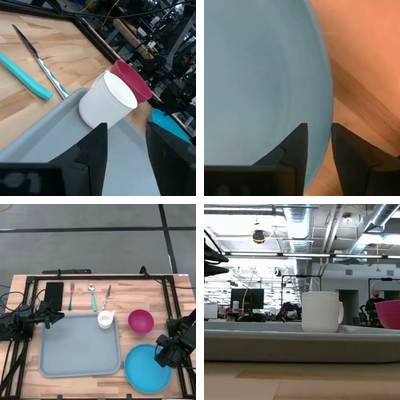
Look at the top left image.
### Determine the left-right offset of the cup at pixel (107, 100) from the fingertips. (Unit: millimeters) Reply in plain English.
That's 20mm left.

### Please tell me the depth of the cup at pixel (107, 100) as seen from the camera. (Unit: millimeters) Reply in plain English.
It's roughly 300mm from the lens.

